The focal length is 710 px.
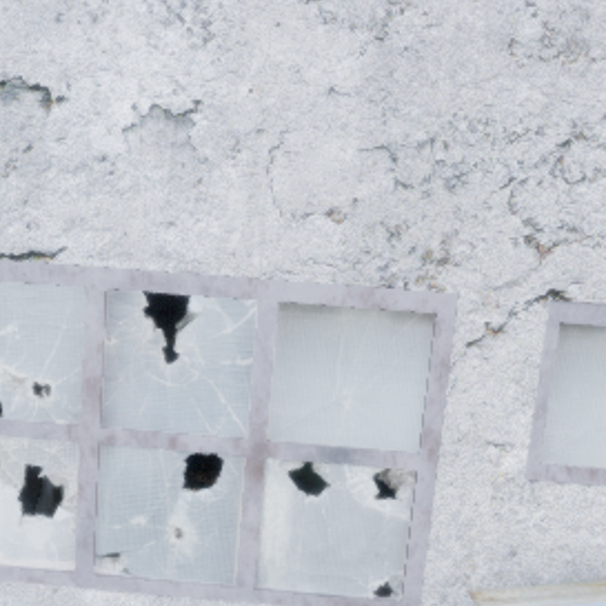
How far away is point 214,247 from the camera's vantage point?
17.5 ft

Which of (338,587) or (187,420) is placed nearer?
(338,587)

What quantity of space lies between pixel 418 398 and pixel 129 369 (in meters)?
9.56

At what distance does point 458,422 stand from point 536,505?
87 cm

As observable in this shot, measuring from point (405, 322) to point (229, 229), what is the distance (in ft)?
61.7

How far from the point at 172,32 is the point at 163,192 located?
1.07m

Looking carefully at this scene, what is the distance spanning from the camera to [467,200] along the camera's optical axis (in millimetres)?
5437

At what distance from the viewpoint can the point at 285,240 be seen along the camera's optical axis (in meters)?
5.36

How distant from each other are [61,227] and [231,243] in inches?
49.6

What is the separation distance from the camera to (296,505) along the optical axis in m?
12.1

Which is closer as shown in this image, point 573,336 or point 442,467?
point 442,467

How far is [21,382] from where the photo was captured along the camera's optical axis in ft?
40.5

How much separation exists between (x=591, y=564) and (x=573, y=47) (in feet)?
12.1

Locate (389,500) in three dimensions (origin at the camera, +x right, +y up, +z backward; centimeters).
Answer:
(214, -498, -1735)

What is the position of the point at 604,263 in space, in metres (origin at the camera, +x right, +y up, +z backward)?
(2.12, 0.22, -5.47)

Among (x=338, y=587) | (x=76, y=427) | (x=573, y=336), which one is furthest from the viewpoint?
(x=573, y=336)

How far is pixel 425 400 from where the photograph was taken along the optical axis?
5430 mm

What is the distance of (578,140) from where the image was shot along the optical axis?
5496 millimetres

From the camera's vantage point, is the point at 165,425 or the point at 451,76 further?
the point at 165,425

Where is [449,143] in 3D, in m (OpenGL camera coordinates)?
(1.00, 1.05, -5.45)

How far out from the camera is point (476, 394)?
5.38 meters

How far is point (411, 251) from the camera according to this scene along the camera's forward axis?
5.40 m

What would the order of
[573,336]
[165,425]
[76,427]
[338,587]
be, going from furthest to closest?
[165,425]
[573,336]
[338,587]
[76,427]
